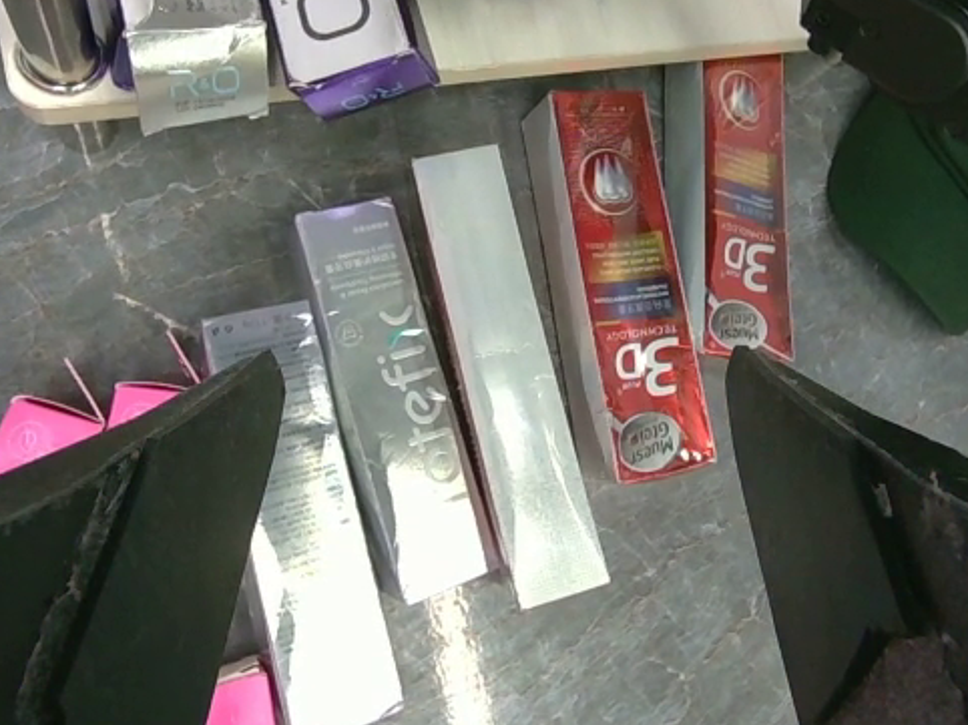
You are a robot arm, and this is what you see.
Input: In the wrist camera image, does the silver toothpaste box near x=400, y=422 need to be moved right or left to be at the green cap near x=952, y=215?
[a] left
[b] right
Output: [b]
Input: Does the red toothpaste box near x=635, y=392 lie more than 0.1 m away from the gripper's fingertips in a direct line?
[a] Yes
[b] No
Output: [a]
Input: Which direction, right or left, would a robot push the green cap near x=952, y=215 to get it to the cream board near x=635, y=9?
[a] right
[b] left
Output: [b]
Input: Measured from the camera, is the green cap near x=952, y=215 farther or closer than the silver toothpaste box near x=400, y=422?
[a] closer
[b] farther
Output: [b]
